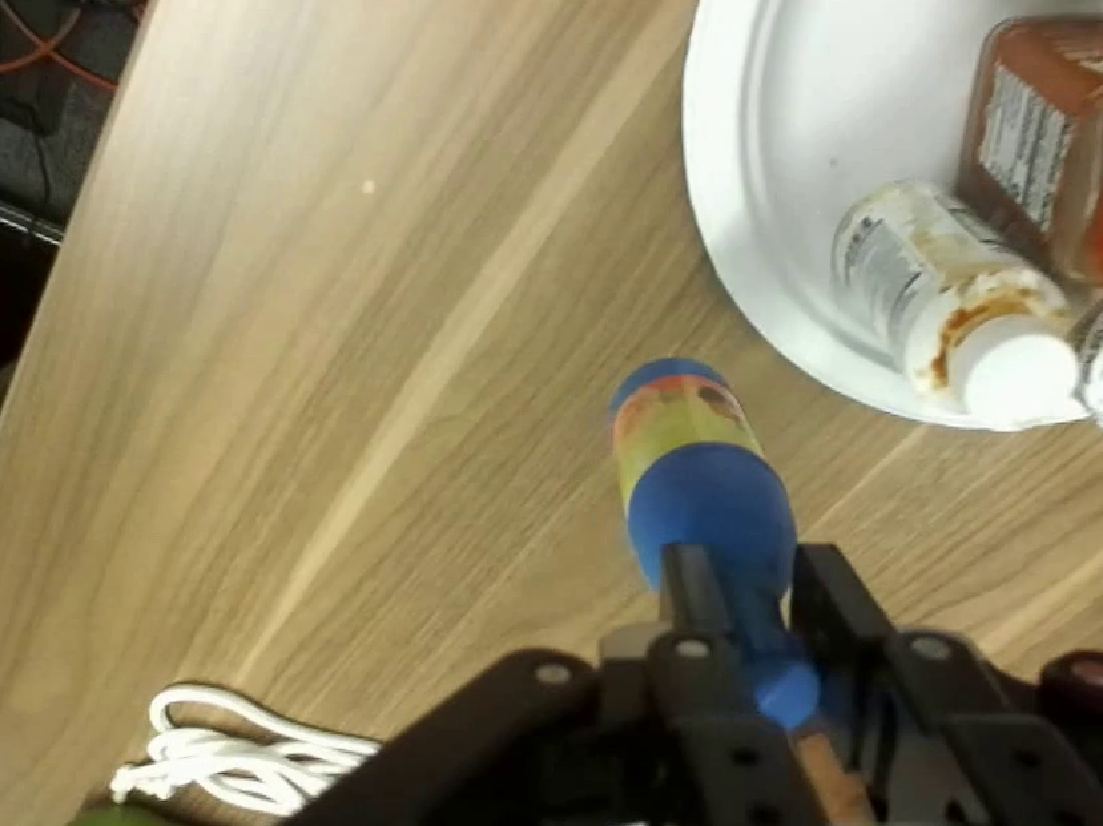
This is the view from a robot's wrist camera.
Reading the image from left to right, which do you come to first, the white bottle at (x=962, y=307) or the blue bottle at (x=701, y=484)?

the blue bottle

If a scanner swept across the photo starting from its right edge, which would it reach first, the white bottle at (x=962, y=307) or the blue bottle at (x=701, y=484)?

the white bottle

Rejecting the object shown lower in the frame, which of the white bottle at (x=962, y=307) or the blue bottle at (x=701, y=484) would be chosen?

the white bottle

